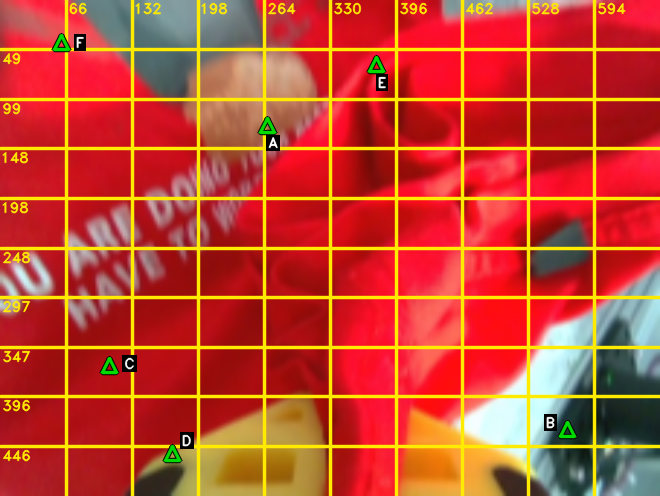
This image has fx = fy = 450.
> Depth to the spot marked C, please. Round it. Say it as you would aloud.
thirteen centimetres
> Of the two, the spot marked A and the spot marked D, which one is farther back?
the spot marked A
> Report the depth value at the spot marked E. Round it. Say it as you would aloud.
twelve centimetres
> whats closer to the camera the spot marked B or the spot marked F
the spot marked F
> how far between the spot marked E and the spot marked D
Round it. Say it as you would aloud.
ten centimetres
